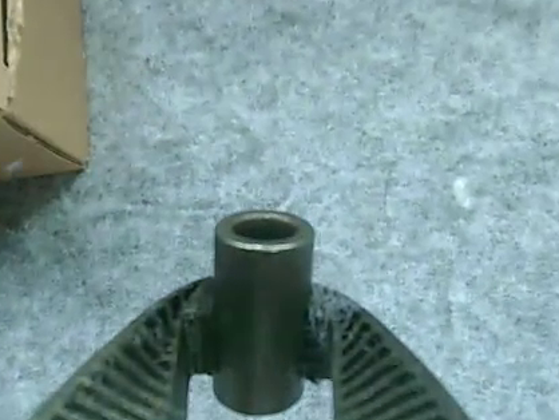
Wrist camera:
the upright sleeve seen at column 262, row 262 compared to the surface at column 47, row 269, nearer - The upright sleeve seen at column 262, row 262.
the surface at column 236, row 280 compared to the surface at column 254, row 26, nearer - The surface at column 236, row 280.
the surface at column 240, row 62 compared to the surface at column 141, row 413, nearer - The surface at column 141, row 413.
the surface at column 300, row 253 compared to the surface at column 333, row 103, nearer - The surface at column 300, row 253.
point-to-point distance the surface at column 300, row 253–the surface at column 47, row 269 - 11.8 cm.
direct distance the upright sleeve seen at column 262, row 262–the surface at column 141, row 413 - 3.0 cm.
